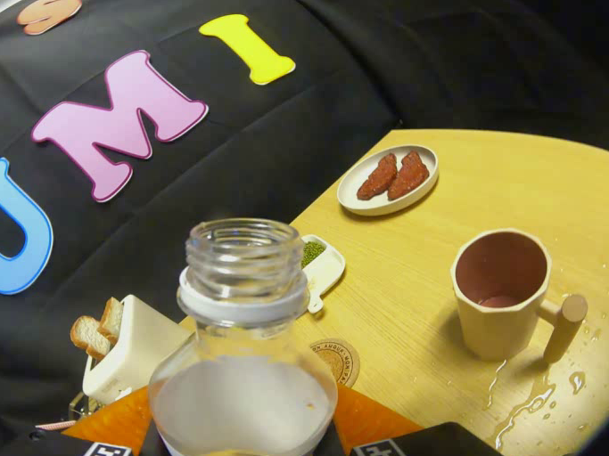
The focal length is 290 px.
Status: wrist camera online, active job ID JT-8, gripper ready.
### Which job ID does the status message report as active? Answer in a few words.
Job ID JT-8

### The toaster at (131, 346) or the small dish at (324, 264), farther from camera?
small dish

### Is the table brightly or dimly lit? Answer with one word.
Brightly

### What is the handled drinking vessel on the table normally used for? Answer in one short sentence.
It is used for holding and drinking beverages.

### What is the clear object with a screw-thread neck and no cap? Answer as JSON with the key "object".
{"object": "bottle"}

